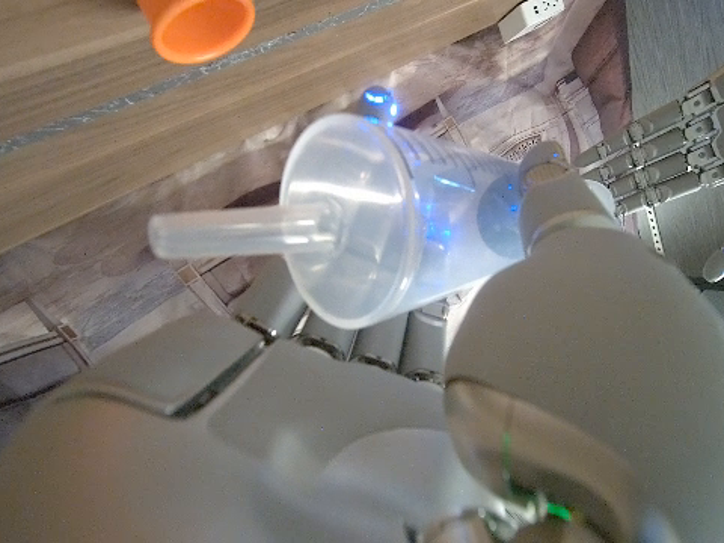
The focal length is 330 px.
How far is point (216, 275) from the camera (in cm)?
52.5
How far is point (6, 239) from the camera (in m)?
0.408
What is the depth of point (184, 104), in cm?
34.8
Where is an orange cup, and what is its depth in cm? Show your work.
Position in the image: (201, 27)
Edges: (151, 31), (248, 31)
Size in the image = 248 - 151 = 97 px
Real size: about 5.7 cm
Depth = focal length * real size / size in the image = 330 * 5.7 / 97 = 19.4 cm
